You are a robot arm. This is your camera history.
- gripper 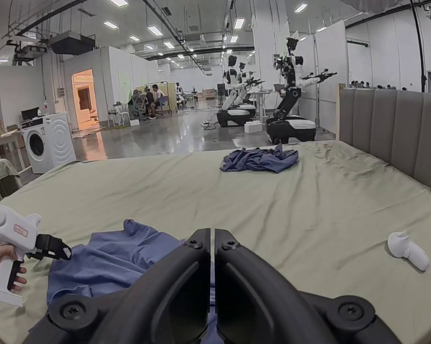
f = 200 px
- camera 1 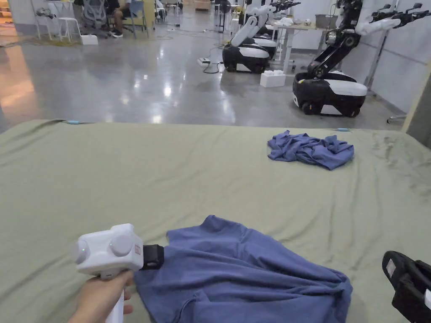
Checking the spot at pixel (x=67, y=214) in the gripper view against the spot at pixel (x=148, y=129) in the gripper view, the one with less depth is the spot at pixel (x=67, y=214) in the gripper view.
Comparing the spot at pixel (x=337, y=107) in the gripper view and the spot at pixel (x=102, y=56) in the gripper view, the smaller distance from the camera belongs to the spot at pixel (x=337, y=107) in the gripper view.
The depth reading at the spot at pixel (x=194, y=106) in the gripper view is 7.06 m.
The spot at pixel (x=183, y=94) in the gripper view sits 6.95 m from the camera.
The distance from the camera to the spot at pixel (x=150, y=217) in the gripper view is 0.56 m.
